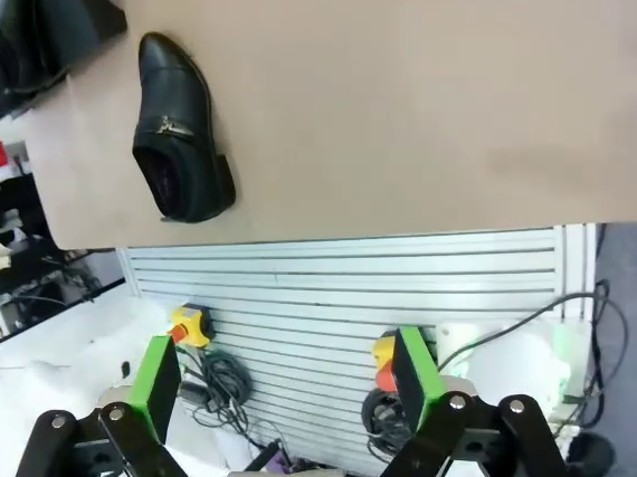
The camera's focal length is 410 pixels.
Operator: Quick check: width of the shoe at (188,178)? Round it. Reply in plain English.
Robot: About 4 inches across.
